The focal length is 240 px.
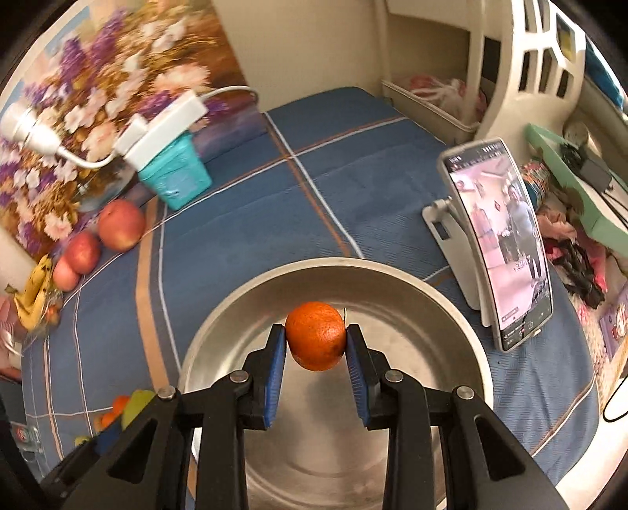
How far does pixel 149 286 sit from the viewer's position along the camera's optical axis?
0.759 feet

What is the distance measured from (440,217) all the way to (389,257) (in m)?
0.067

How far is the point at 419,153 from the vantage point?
246mm

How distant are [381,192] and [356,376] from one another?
19.3cm

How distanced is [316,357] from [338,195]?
0.575 feet

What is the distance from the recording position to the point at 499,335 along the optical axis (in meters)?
0.136

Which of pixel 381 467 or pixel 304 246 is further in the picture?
pixel 304 246

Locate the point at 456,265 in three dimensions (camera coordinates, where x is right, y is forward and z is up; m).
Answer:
(0.123, 0.181, 0.004)

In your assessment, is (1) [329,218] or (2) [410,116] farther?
(2) [410,116]

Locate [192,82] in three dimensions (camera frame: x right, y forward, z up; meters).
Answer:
(-0.161, 0.220, 0.252)

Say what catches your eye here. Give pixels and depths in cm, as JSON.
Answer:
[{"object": "white stand", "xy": [439, 224], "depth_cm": 20.0}, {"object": "phone", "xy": [498, 246], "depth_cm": 13.1}]

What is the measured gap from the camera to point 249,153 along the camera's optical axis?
0.303 m

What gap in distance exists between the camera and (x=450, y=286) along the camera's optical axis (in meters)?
0.177

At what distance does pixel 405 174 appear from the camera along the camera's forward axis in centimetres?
23.5

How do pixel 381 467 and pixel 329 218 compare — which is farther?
pixel 329 218

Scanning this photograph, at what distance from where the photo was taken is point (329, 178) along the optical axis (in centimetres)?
25.0

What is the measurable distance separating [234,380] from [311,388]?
0.361 ft

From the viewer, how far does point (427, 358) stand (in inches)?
6.12
